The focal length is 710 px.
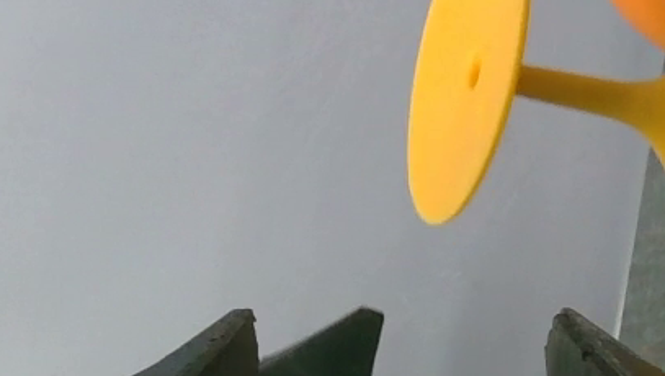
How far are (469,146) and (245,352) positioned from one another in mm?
67

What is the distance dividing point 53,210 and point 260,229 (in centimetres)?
19.6

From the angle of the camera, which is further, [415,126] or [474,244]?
[474,244]

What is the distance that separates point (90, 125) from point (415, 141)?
1.897 feet

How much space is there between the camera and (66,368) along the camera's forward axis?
2.290 ft

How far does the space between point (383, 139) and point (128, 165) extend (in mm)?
257

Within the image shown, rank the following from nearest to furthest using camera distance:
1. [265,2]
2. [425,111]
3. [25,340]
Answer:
[425,111]
[25,340]
[265,2]

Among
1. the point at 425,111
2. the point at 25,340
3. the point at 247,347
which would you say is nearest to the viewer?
the point at 247,347

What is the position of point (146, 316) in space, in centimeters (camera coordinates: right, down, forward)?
(-18.1, 12.7, 71.2)

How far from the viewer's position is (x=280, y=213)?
2.417ft

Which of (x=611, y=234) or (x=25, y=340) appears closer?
(x=25, y=340)

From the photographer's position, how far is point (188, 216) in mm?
724

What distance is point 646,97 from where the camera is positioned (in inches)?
6.95

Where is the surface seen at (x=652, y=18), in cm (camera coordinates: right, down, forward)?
(11.9, -6.3, 25.6)

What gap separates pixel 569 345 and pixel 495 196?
2.162ft

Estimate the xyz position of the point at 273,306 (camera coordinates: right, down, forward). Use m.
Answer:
(-0.059, 0.122, 0.728)

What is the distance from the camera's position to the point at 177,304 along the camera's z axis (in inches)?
28.19

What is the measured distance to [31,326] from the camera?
2.290ft

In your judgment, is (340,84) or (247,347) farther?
(340,84)

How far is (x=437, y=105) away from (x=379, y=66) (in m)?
0.580

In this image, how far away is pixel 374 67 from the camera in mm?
761

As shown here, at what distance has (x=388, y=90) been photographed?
0.761 metres

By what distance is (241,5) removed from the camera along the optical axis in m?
0.747
